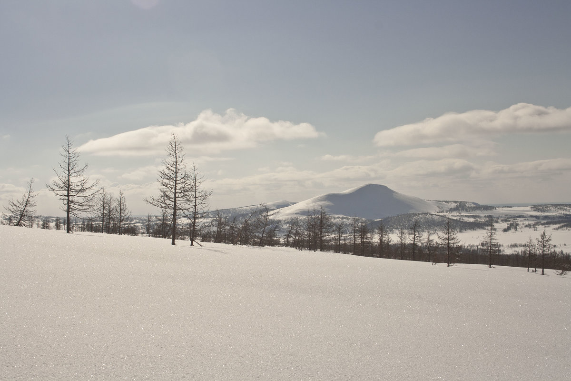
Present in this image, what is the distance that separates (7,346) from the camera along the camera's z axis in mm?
4344

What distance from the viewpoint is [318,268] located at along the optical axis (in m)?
13.0

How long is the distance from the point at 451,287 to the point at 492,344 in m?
5.01

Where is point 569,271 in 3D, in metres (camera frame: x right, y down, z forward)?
(62.12, 17.62, 60.81)

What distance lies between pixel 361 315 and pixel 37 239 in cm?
1477

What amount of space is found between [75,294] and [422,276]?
515 inches

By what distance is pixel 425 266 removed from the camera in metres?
17.8

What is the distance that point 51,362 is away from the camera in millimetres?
4133

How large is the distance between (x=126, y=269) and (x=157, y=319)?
4340 mm

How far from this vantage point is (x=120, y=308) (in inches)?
245

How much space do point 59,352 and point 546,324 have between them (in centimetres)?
1127

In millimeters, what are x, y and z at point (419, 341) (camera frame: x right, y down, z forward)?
(2971, 3329, 6152)

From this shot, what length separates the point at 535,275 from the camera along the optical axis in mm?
16234

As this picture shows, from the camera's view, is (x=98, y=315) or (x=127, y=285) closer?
(x=98, y=315)

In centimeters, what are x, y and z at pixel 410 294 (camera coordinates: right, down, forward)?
(436, 363, 972)

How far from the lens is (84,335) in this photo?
194 inches

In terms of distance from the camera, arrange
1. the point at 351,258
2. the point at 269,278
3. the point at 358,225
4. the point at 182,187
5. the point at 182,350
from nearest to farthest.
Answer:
1. the point at 182,350
2. the point at 269,278
3. the point at 351,258
4. the point at 182,187
5. the point at 358,225

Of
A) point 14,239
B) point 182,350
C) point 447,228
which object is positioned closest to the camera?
point 182,350

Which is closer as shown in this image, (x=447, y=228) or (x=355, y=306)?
(x=355, y=306)

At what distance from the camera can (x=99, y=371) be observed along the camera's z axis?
4043 mm

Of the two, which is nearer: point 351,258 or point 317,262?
point 317,262

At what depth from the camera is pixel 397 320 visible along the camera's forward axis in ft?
23.9

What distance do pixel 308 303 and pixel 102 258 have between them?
8.06m
